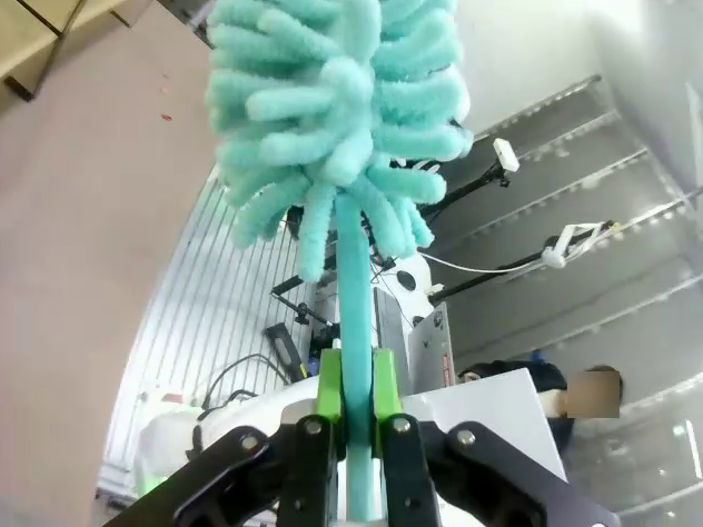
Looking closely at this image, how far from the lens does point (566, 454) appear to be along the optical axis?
78.28 inches

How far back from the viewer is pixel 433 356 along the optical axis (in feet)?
3.91

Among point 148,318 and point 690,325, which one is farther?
point 690,325

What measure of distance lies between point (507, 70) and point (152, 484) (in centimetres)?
391.2

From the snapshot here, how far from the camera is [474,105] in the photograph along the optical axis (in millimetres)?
3584

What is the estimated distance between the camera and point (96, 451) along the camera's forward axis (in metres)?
0.44

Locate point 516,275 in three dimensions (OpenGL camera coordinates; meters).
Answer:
(1.243, -0.085, -2.868)

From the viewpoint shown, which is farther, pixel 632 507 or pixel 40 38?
pixel 632 507

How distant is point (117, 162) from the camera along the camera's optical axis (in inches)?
25.87

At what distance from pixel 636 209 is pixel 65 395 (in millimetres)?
3240

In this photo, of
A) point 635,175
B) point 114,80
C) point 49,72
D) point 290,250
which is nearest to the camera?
point 49,72

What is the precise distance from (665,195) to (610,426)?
171.5 cm

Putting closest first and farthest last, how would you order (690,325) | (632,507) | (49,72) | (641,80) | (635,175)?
(49,72), (632,507), (690,325), (641,80), (635,175)

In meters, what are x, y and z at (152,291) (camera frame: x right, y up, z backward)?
(-0.338, -0.047, -0.630)

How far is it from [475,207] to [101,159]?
321.8 cm

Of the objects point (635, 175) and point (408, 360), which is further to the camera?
point (635, 175)

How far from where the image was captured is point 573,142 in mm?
3067

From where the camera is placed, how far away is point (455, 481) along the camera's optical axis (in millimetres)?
99

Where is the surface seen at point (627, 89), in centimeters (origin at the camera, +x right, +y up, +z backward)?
(231.2, 147.0, -259.5)

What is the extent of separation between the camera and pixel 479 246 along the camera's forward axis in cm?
320.8

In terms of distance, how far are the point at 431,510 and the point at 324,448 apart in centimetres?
3.4

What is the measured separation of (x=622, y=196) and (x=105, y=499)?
3346 mm

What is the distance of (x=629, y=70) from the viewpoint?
2367 mm
